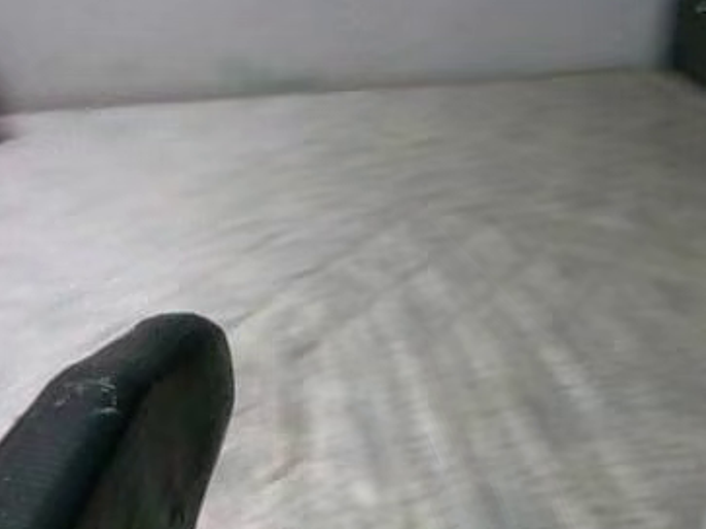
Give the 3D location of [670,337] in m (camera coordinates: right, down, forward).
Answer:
(0.320, 0.074, 0.771)

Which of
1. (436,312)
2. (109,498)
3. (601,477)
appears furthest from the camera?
(436,312)

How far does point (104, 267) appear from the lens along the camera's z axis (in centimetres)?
93.6

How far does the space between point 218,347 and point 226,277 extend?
2.666ft

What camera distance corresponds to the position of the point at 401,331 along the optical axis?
2.625ft

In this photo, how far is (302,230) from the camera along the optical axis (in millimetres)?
995

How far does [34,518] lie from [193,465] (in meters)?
0.03

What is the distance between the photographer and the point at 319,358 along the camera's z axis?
76.8 centimetres

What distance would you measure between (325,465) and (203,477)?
0.56 meters

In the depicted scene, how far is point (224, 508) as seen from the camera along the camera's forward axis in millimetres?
610

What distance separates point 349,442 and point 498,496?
0.449ft

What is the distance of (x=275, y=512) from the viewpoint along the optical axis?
0.60 m

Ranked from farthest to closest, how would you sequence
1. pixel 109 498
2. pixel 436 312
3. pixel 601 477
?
pixel 436 312 > pixel 601 477 > pixel 109 498

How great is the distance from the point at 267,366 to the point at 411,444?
0.17 metres

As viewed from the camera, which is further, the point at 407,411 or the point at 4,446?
the point at 407,411

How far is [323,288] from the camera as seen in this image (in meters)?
0.88

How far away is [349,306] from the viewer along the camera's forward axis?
844 millimetres

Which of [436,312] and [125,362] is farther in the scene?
[436,312]

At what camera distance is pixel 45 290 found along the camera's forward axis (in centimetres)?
90.1

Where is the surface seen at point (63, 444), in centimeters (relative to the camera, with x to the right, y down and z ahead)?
(-2.4, 1.5, 6.9)

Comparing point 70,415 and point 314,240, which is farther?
point 314,240

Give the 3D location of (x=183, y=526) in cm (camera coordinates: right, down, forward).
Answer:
(-1.9, 3.0, 9.0)

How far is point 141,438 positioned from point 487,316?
2.496ft
